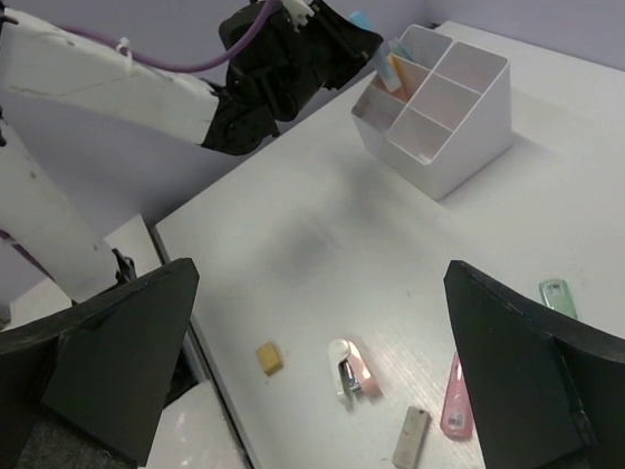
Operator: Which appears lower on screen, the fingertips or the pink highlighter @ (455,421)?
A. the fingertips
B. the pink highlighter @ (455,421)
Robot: B
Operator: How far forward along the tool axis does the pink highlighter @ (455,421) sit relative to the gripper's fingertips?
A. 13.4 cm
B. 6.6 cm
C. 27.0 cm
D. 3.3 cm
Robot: D
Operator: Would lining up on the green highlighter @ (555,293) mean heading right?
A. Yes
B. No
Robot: A
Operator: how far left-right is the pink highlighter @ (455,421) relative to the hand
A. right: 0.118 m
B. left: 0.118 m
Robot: A
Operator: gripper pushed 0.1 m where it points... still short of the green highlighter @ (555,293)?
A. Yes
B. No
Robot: A
